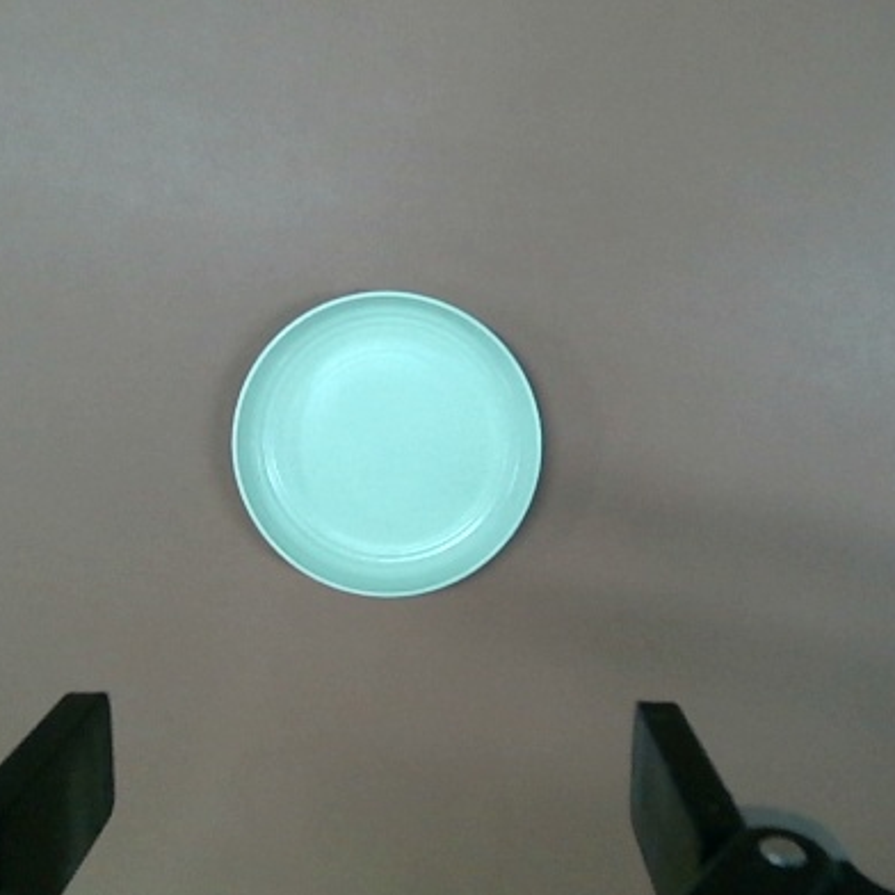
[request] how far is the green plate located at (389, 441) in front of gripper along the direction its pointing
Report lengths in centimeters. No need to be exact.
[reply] Around 43 cm.
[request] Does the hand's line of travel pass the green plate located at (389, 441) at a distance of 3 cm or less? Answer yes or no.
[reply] Yes.
